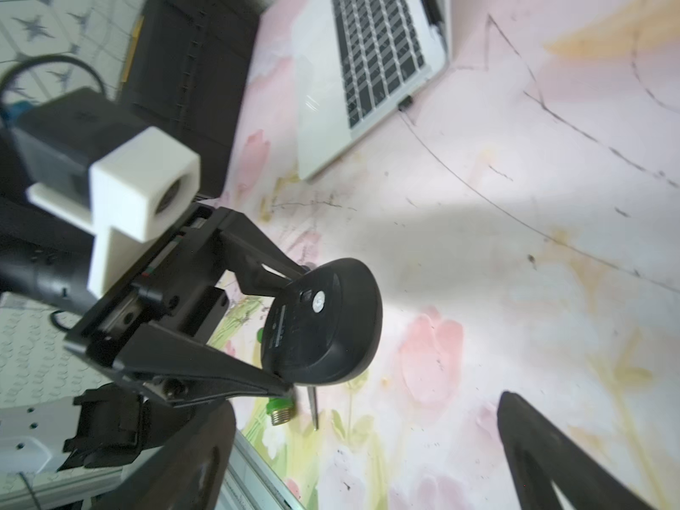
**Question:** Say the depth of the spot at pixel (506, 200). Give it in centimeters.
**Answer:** Estimated at 19.6 cm.

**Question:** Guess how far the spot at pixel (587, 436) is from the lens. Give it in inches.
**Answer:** Roughly 5.7 in from the viewpoint.

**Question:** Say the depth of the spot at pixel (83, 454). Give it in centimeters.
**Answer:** Around 38.1 cm.

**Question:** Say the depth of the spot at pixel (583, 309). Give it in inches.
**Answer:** Its depth is about 6.1 in.

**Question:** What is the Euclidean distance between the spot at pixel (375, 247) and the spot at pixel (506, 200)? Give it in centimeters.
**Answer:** Roughly 12.2 cm.

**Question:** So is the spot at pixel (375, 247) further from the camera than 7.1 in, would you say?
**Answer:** Yes.

